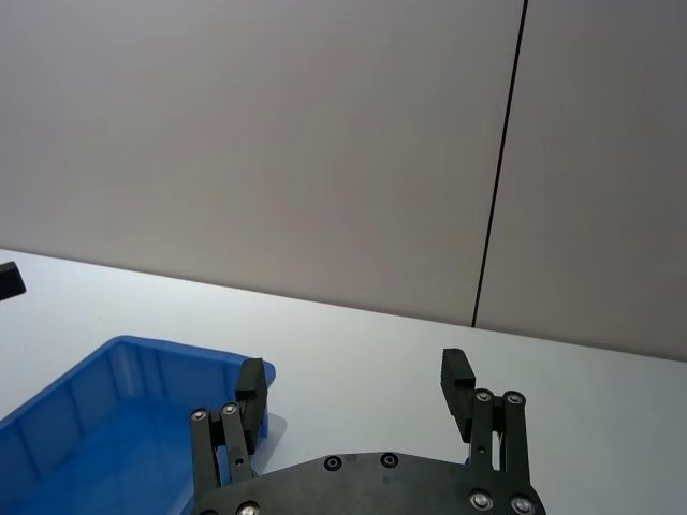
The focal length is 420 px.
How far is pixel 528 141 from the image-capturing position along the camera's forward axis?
0.48 meters

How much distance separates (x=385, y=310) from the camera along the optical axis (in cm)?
62.6

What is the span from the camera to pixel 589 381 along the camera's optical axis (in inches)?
18.82

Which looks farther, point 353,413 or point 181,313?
point 181,313

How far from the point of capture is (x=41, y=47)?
607mm

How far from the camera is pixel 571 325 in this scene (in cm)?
55.2

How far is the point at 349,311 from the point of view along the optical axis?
61.7cm

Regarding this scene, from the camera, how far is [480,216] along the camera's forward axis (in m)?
0.53

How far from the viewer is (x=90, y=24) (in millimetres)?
568

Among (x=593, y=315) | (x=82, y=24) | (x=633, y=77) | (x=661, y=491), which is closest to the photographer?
(x=661, y=491)

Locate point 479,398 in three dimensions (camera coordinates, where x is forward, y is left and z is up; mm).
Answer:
(143, -47, -48)

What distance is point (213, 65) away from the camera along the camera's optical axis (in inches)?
21.86

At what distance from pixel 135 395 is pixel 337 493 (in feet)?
1.35

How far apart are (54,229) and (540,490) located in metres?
0.82

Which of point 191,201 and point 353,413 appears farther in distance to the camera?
point 191,201

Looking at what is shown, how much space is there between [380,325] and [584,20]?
0.42 m

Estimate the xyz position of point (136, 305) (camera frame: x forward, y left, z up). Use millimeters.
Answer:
(613, 298, -69)

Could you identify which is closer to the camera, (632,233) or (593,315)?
(632,233)

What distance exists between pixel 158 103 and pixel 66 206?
271 mm

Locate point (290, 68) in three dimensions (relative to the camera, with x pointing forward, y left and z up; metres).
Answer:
(0.529, 0.064, 0.239)

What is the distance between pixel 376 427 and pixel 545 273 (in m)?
0.29

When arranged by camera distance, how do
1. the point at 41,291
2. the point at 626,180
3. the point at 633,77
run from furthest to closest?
1. the point at 41,291
2. the point at 626,180
3. the point at 633,77

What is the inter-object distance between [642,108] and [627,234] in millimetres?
139
